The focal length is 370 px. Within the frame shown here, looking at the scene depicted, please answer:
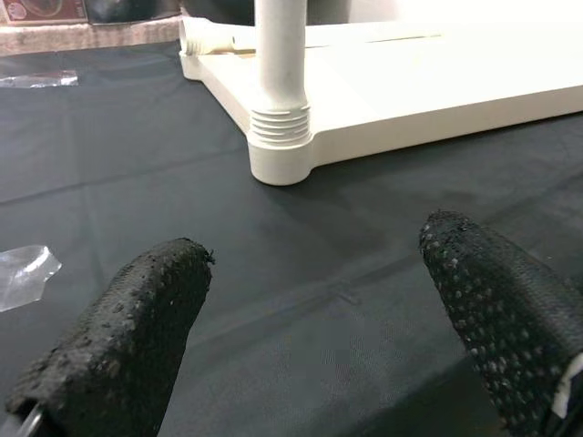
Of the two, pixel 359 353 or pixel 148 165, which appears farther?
pixel 148 165

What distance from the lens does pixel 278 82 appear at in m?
0.27

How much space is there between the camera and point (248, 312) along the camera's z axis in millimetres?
202

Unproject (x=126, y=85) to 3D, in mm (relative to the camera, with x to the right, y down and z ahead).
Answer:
(-236, -185, 519)

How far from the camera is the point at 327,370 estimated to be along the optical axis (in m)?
0.17

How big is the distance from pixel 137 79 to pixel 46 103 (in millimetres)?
129

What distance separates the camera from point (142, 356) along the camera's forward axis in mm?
64

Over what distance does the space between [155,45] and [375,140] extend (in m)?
0.60

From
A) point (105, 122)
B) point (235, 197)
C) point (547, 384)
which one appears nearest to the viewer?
point (547, 384)

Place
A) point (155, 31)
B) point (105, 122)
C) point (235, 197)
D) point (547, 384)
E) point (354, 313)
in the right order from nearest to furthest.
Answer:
1. point (547, 384)
2. point (354, 313)
3. point (235, 197)
4. point (105, 122)
5. point (155, 31)

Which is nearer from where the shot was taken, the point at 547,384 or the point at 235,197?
the point at 547,384

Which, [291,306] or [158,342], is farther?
[291,306]

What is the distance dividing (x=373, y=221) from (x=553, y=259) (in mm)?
118

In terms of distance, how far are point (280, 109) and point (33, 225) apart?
19.6 centimetres

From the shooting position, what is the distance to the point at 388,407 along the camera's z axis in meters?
0.16

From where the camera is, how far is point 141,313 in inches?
2.56

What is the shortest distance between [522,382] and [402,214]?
0.22m

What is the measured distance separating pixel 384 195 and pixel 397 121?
76 mm

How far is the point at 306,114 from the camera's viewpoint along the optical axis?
0.924 feet

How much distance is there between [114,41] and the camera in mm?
1004

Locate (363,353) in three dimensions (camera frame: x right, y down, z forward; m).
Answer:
(0.035, 0.068, 0.182)

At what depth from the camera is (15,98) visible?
1.536 ft

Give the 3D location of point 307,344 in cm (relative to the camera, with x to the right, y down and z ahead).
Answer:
(0.7, 6.5, 18.6)
